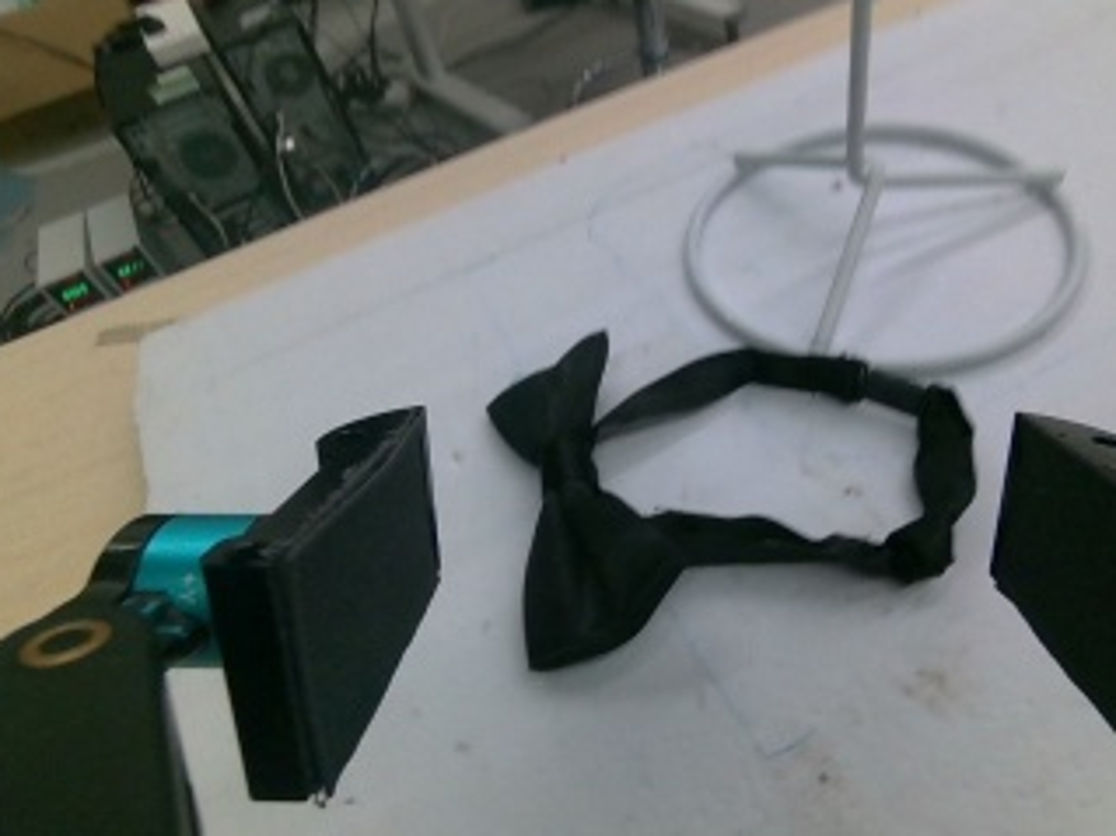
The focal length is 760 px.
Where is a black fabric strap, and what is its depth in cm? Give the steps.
Pixel: (610, 554)
Opposite edges: (543, 508), (961, 407)
Span in the image = √((961 − 543)² + (508 − 407)²) = 430 px
True span ≈ 11.7 cm
Depth = focal length × true span ÷ span in the image = 760 × 11.7 ÷ 430 = 20.7 cm
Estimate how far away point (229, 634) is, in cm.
6.5
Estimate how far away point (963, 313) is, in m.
0.25
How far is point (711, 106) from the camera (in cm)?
35.0
